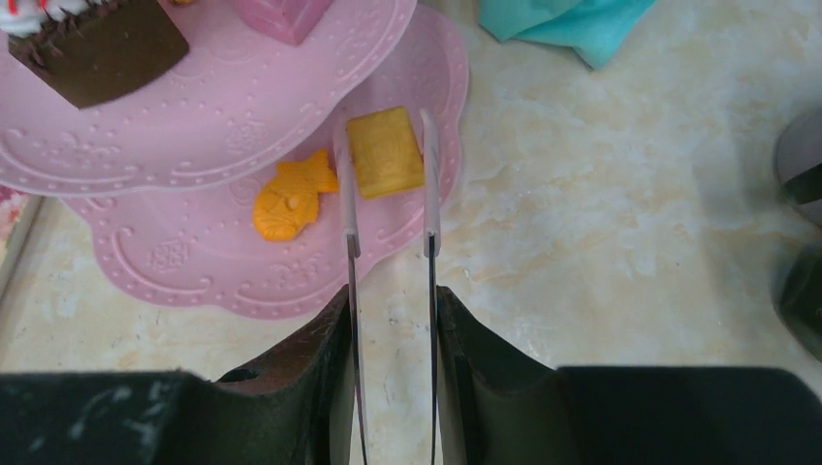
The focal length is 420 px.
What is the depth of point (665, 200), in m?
0.254
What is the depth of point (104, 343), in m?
0.248
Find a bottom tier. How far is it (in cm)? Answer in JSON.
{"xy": [174, 262], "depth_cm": 24.9}
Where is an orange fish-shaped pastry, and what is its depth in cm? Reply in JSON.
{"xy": [290, 198], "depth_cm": 24.5}
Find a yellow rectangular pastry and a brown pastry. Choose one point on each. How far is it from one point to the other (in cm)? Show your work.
Yellow rectangular pastry: at (384, 152), depth ~ 15.8 cm
Brown pastry: at (107, 49), depth ~ 14.4 cm
Difference across the image ~ 10.2 cm
Depth difference = 15.8 - 14.4 = 1.4 cm
Total distance = sqrt(difference across the image**2 + depth difference**2) = sqrt(10.2**2 + 1.4**2) = 10.3 cm
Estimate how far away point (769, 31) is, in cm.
27.9
